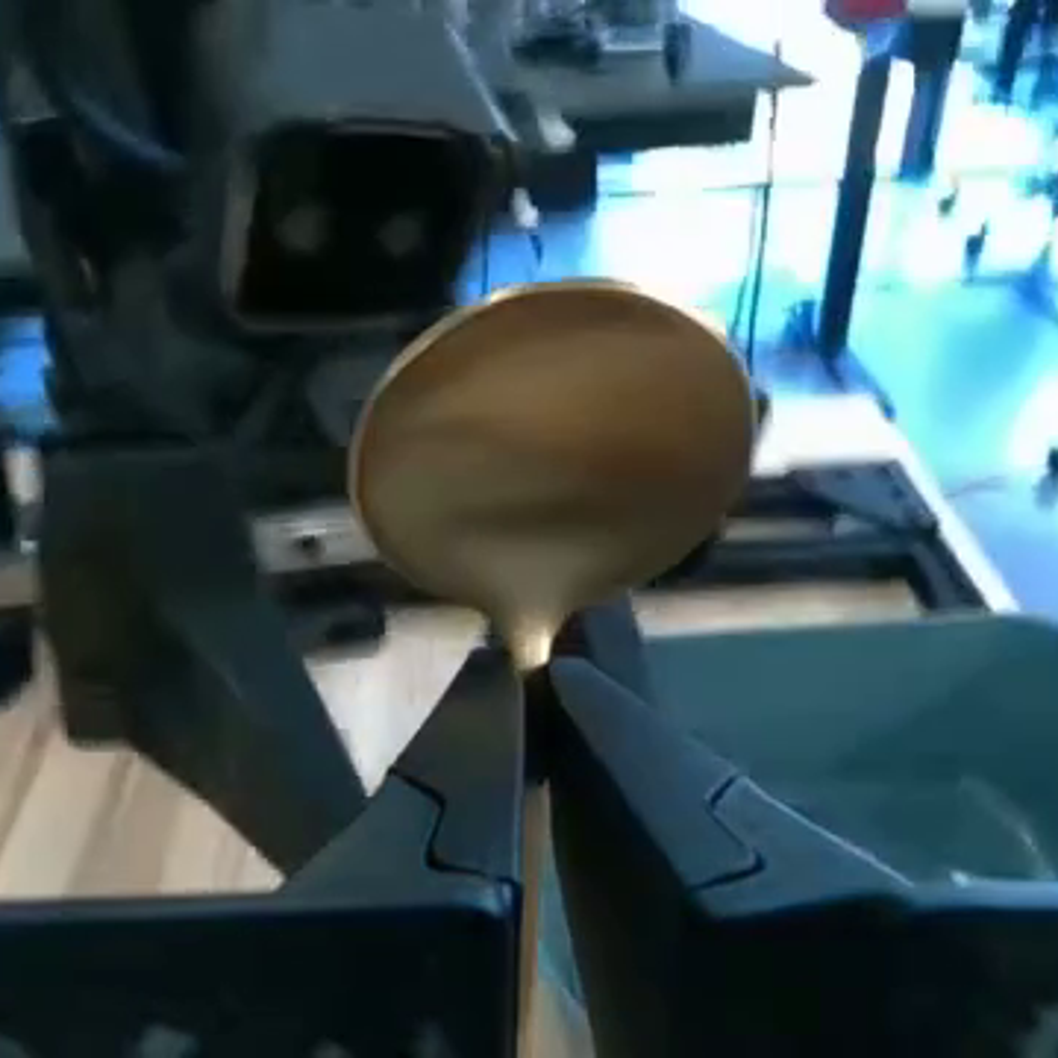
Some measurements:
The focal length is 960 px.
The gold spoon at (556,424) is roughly 4.2 cm across.
